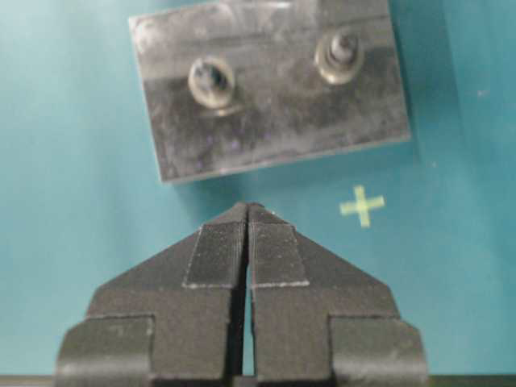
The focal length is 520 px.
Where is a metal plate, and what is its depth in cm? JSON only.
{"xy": [285, 116], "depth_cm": 30.3}
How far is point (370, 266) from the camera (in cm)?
32.8
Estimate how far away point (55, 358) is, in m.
0.343
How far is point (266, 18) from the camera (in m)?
0.301
